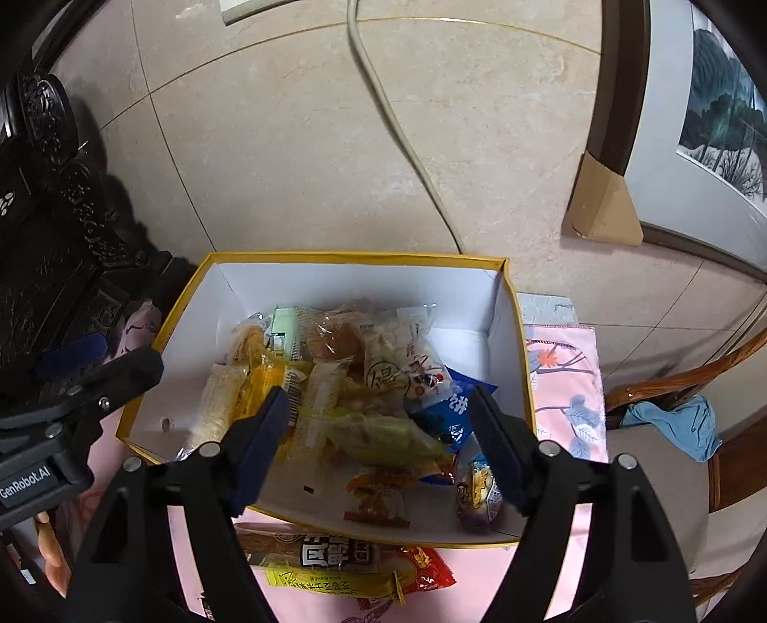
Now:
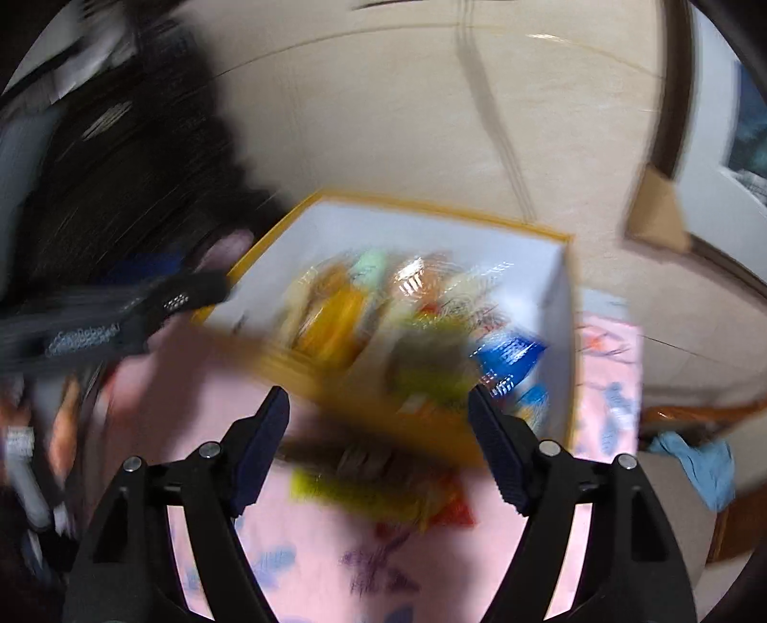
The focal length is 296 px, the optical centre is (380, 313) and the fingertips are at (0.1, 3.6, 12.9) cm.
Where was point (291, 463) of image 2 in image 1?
[259, 554]
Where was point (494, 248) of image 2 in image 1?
[419, 285]
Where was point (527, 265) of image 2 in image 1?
[459, 295]
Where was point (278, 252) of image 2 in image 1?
[188, 326]
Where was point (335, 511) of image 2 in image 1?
[315, 597]
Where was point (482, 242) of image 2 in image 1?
[405, 280]
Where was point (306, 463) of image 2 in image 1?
[273, 554]
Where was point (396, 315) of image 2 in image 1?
[322, 382]
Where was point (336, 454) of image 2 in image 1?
[298, 542]
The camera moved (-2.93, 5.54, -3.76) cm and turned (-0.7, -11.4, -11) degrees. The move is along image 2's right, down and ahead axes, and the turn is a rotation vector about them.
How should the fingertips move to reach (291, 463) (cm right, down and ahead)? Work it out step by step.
Match in image 1: (259, 554)
Lens distortion: too large to triangulate
Depth by eye ≈ 25.4 cm
Right of the camera ≈ -8.7 cm
Down from the camera ≈ 14.6 cm
From the fingertips = (right, down, depth) - fingertips = (-8.7, 14.6, 25.4) - (0.1, 3.6, 12.9) = (-8.8, 11.0, 12.5) cm
Between the fingers? no
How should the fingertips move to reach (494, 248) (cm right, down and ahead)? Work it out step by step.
Match in image 1: (419, 285)
Lens distortion: too large to triangulate
Depth by eye ≈ 31.4 cm
Right of the camera ≈ 13.0 cm
Down from the camera ≈ -7.4 cm
From the fingertips = (right, down, depth) - fingertips = (13.0, -7.4, 31.4) - (0.1, 3.6, 12.9) = (12.9, -11.0, 18.5) cm
Between the fingers? no
